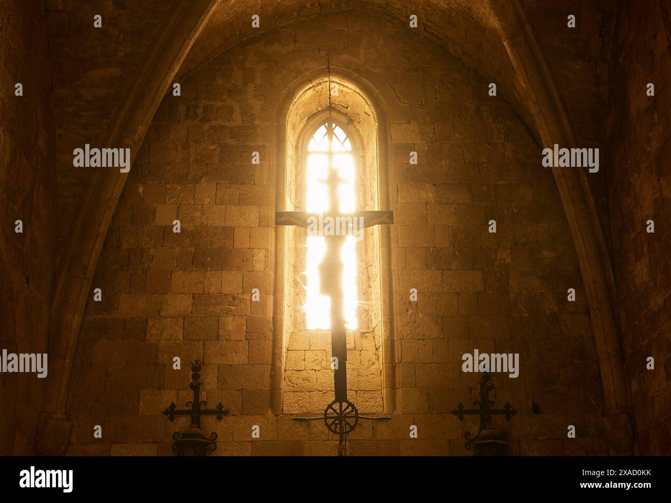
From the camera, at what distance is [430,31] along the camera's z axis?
866 cm

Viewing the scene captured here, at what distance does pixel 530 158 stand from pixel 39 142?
489 cm

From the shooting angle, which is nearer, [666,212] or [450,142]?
[666,212]

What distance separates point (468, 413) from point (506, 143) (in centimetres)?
293

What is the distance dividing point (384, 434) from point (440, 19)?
175 inches

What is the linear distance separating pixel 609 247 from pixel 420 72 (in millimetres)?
2781

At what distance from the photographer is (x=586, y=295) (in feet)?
25.2

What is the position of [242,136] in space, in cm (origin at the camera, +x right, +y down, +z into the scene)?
(-98, -122, 824)

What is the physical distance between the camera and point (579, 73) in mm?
7641

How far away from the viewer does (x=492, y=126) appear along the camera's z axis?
8.38 meters

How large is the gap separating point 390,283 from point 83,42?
3.75 metres

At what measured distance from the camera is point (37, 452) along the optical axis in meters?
6.78

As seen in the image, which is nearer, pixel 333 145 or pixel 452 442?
pixel 452 442

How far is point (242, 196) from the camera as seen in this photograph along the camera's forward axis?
7992mm

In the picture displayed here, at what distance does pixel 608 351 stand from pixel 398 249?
2.21 metres

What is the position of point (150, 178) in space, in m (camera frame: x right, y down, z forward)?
(-1.91, -0.75, 8.05)

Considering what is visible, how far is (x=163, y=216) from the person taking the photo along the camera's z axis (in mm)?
7906

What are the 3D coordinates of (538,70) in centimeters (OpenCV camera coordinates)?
(198, -176, 759)

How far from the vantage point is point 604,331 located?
7.35 meters

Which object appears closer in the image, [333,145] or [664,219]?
[664,219]

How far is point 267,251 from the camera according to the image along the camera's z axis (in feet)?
25.5
